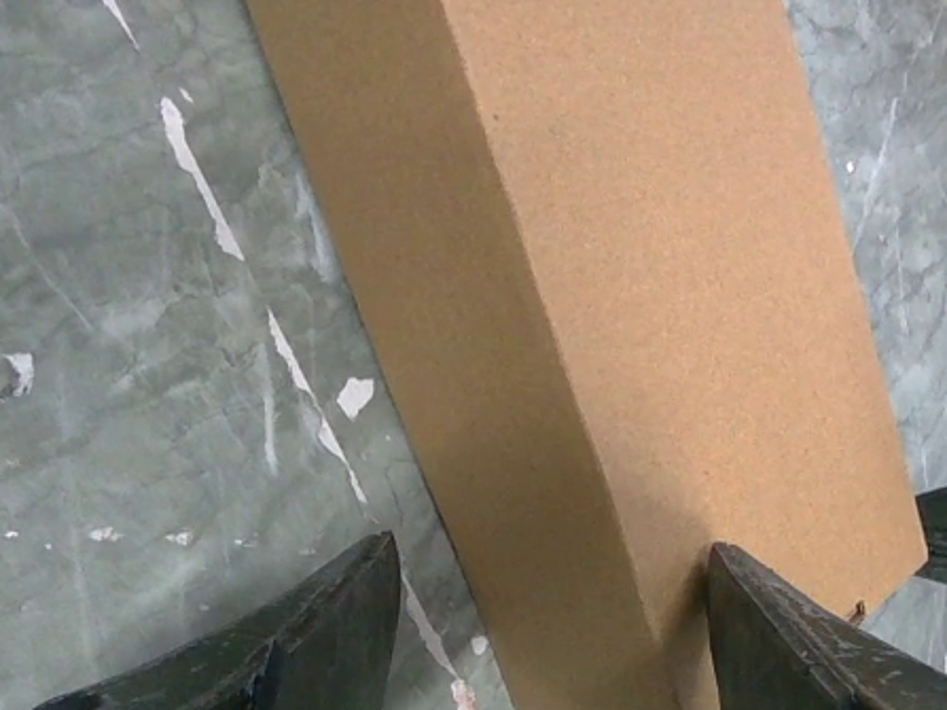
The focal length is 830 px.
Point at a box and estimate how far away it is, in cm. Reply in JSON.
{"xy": [564, 151], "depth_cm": 13.7}
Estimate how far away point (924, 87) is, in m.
0.319
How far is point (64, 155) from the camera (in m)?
0.139
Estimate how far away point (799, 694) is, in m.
0.095
